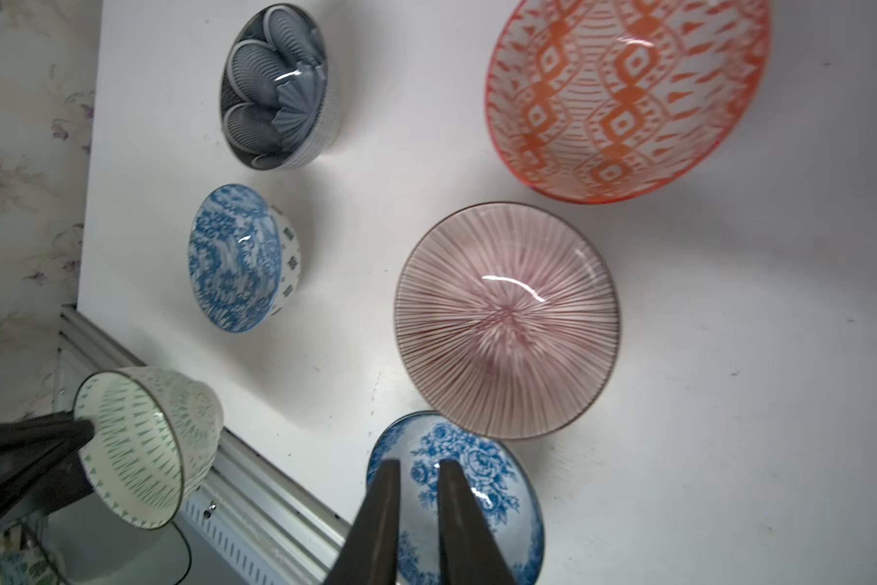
Along the gripper's forward direction, how far do the fingertips have left to the mauve radial-lined bowl at (508,313)? (Unit: centimeters) Return JSON. -> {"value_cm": 12.9}
Which way is the white patterned bowl at (131,482) from the gripper, left or right? Return JSON. -> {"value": "left"}
Before approaching the top bowl at (621,86), how far must I move horizontally and vertically to be lined up? (Unit: centimeters) Return JSON. Use signs: + is right and up. -> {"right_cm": 12.3, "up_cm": 10.2}
Horizontally speaking, is the mauve radial-lined bowl at (508,313) right of the tool tip? Return JSON. -> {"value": true}
As seen by the hand camera, should the hand move up or down to line up on the white patterned bowl at (131,482)? Return JSON. -> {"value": "down"}
Looking down the gripper's axis, how far ahead of the tips is the top bowl at (621,86)? (Unit: centimeters) Return JSON. -> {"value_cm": 16.2}
How far is the white patterned bowl at (131,482) from where the picture was taken? (Unit: centimeters) Return JSON. -> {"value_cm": 26.0}
